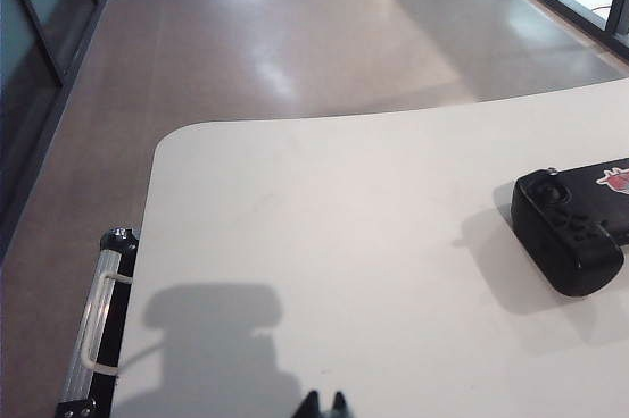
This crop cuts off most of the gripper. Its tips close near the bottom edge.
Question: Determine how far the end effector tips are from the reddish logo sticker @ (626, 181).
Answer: 0.406 m

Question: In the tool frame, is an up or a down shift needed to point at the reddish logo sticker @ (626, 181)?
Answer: down

